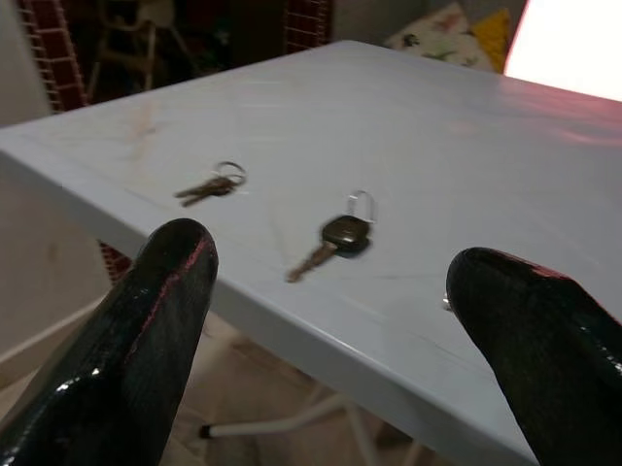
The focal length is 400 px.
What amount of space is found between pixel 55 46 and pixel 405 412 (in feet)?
2.905

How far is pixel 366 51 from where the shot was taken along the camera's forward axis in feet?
3.016

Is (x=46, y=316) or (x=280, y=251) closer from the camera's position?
(x=280, y=251)

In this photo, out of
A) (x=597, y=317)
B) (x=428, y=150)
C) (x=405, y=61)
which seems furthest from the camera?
(x=405, y=61)

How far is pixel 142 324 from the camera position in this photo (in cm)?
6.2

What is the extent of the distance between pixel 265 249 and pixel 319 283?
0.050 metres

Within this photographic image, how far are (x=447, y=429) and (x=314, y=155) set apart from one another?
287mm

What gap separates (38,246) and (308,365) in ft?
2.919

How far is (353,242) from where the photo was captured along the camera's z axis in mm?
284

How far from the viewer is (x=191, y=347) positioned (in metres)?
0.086

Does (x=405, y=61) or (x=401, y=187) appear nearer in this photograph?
(x=401, y=187)

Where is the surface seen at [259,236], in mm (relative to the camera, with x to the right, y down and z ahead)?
(-40, 2, 295)

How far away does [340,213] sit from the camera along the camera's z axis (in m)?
0.326

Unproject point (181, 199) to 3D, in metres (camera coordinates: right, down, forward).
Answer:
(-0.110, -0.028, 0.331)

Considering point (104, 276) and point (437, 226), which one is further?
point (104, 276)

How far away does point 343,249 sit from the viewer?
11.18 inches

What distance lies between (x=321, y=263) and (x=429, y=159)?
0.215m

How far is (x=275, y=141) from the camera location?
1.430 ft

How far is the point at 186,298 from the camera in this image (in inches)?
3.12

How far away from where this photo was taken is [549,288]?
7.1 centimetres

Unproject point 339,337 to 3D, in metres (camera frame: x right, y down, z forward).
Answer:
(0.015, 0.059, 0.224)

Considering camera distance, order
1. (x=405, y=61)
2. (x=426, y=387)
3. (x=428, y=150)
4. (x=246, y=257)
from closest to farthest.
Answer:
(x=426, y=387) → (x=246, y=257) → (x=428, y=150) → (x=405, y=61)

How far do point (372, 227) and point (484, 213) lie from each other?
10.6cm
